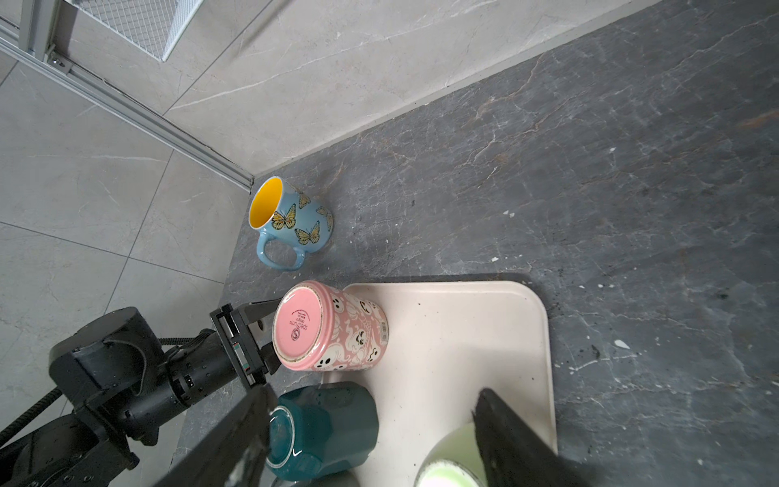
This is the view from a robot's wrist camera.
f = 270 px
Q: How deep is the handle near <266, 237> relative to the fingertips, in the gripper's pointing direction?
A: Roughly 0.321 metres ahead of the tips.
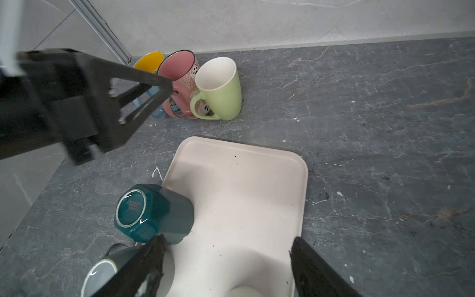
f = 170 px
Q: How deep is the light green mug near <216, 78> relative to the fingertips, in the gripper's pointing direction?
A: Roughly 0.318 metres ahead of the tips.
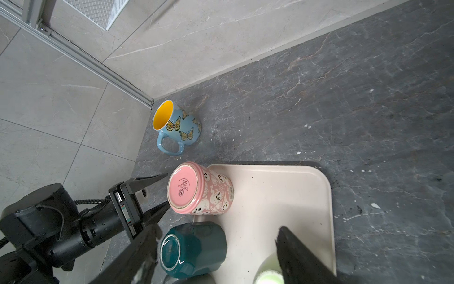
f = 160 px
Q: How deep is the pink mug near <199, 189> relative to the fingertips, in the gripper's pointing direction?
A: Roughly 0.141 metres ahead of the tips.
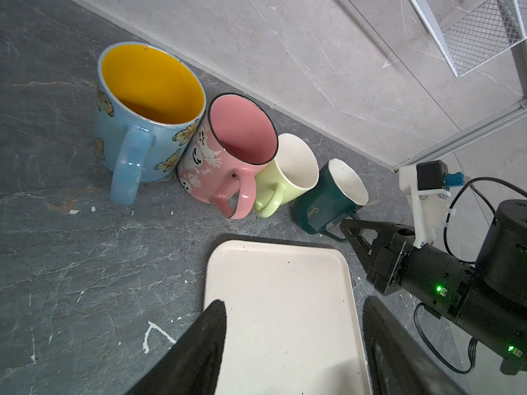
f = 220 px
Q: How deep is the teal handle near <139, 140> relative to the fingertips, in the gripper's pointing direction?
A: Roughly 0.117 metres ahead of the tips.
